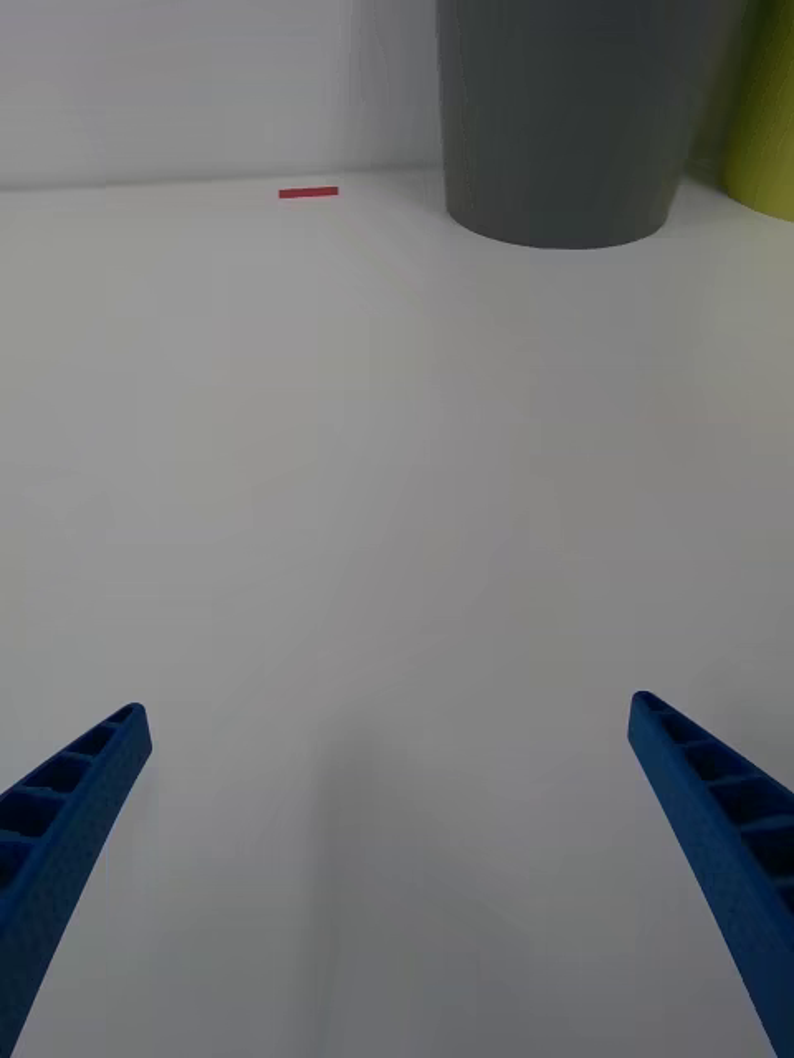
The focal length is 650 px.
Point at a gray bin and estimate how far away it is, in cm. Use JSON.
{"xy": [571, 116], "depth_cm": 35.9}
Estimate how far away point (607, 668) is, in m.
0.198
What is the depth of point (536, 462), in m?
0.266
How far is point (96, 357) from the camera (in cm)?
32.9
